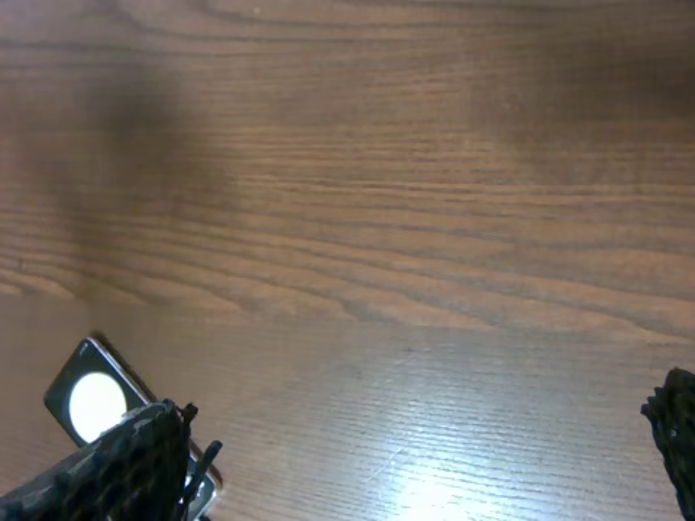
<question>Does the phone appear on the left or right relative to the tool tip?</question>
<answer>My answer: left.</answer>
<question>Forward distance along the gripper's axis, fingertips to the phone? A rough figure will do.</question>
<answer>Roughly 21 centimetres ahead of the tips.</answer>
